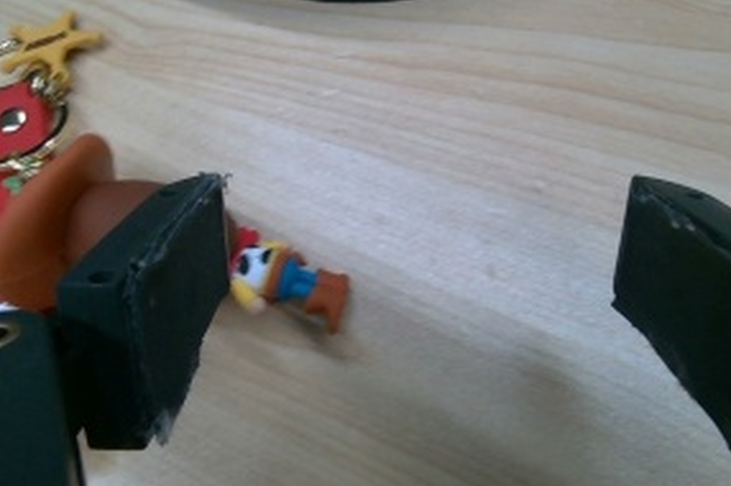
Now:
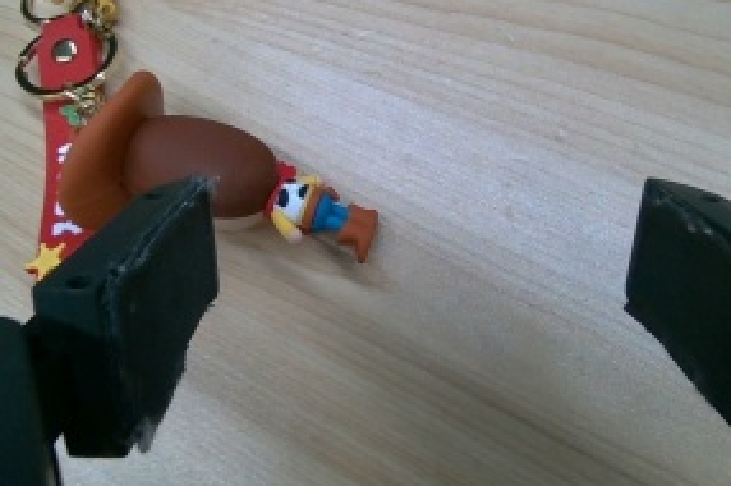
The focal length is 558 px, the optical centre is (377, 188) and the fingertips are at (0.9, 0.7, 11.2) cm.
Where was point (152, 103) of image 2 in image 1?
[101, 167]
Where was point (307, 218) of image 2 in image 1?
[272, 286]
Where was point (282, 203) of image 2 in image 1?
[243, 270]
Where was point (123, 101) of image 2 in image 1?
[69, 160]
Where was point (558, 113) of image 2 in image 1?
[535, 164]
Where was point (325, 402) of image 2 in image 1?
out of view
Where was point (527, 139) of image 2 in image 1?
[505, 192]
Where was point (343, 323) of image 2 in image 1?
[315, 404]
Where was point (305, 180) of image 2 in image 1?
[269, 245]
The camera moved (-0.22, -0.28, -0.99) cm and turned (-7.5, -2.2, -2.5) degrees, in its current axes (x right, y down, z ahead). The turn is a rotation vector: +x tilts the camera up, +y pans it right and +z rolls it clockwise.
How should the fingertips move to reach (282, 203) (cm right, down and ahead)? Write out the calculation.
In image 1: (243, 270)
Lens distortion: small
Without the rotation = (243, 270) rotated by (7.5, 2.2, 2.5) degrees = (265, 191)
Disparity in x = 265 - 282 = -17 px
Pixels from centre = 265 - 377 = -112 px
Depth = (focal length * move right - pixels from centre * move ahead) / disparity = (558 * (-0.22) - (-112) * (-0.99)) / (-17) = (-122.76 - 110.88) / (-17) = -233.64 / (-17) = 13.7 cm
Right of the camera = (x - centre x) * depth / focal length = (282 - 377) * 13.7 / 558 = -2.3 cm
Down from the camera = (y - centre y) * depth / focal length = (203 - 188) * 13.7 / 558 = 0.4 cm
From the fingertips = (right, down, depth) - fingertips = (-2.3, 0.4, 13.7) - (0.9, 0.7, 11.2) = (-3.2, -0.3, 2.5) cm
Is that point where the fingertips would close? no
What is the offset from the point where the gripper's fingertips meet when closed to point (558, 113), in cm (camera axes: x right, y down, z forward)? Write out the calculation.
In image 1: (535, 164)
Lens distortion: small
Without the rotation = (535, 164) rotated by (7.5, 2.2, 2.5) degrees = (563, 97)
Disparity in y = 97 - 113 = -16 px
Pixels from centre = 97 - 188 = -91 px
Depth = (focal length * move down - pixels from centre * move ahead) / disparity = (558 * (-0.28) - (-91) * (-0.99)) / (-16) = (-156.24 - 90.09) / (-16) = -246.33 / (-16) = 15.4 cm
Right of the camera = (x - centre x) * depth / focal length = (558 - 377) * 15.4 / 558 = 5.0 cm
Down from the camera = (y - centre y) * depth / focal length = (113 - 188) * 15.4 / 558 = -2.1 cm
From the fingertips = (right, down, depth) - fingertips = (5.0, -2.1, 15.4) - (0.9, 0.7, 11.2) = (4.1, -2.8, 4.2) cm
Is that point where the fingertips would close? no
